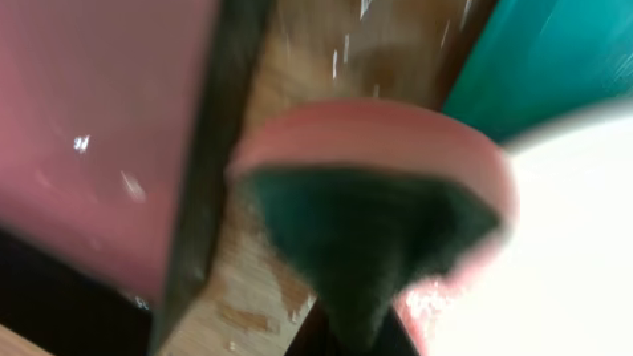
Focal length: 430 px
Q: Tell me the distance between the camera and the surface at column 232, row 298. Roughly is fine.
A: 20 cm
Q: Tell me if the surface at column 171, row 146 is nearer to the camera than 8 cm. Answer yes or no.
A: no
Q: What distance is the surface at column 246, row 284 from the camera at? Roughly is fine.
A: 19 cm
